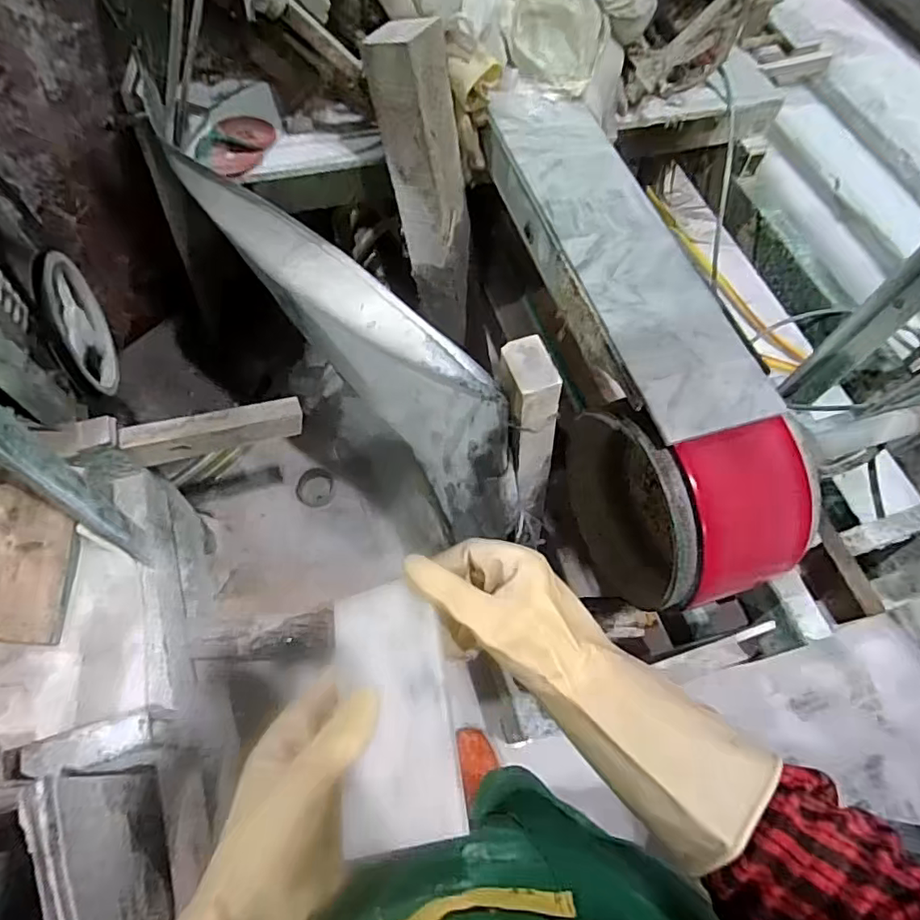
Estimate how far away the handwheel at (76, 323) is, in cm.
85.8
